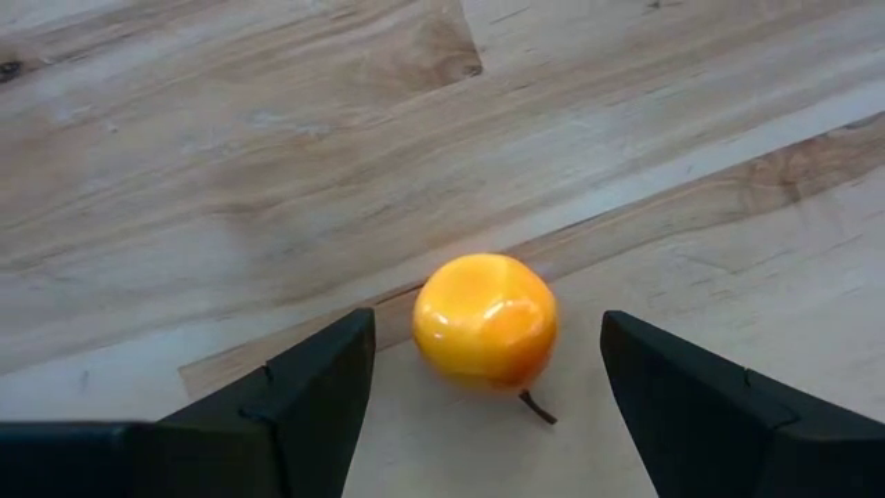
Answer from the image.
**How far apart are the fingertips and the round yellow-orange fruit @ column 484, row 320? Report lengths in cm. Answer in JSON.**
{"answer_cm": 1.9}

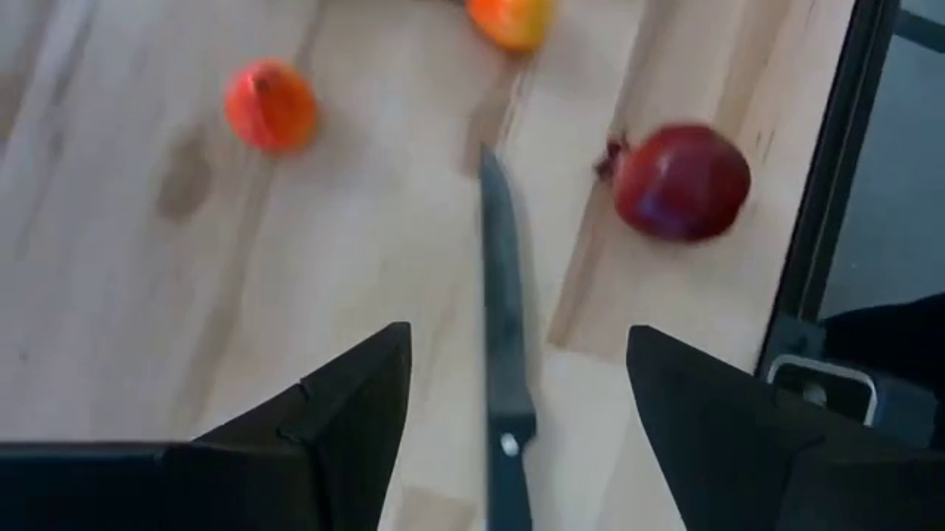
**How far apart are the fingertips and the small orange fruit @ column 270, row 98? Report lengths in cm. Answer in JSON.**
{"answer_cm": 12.6}

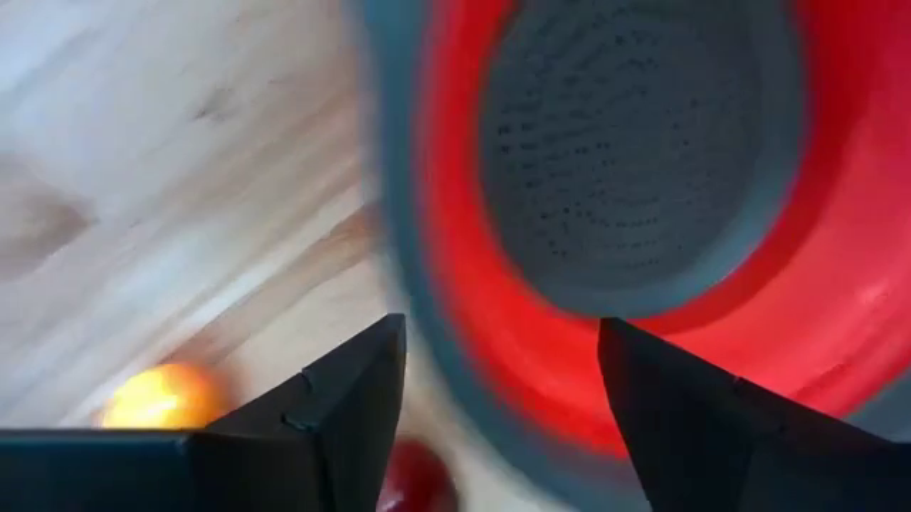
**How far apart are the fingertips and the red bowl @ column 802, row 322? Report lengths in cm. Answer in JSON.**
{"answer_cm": 15.1}

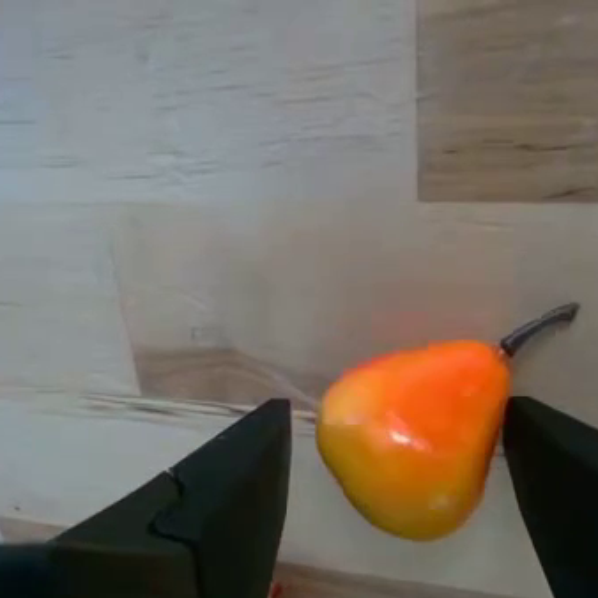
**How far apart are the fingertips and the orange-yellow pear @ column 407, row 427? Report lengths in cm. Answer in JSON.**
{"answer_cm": 1.7}

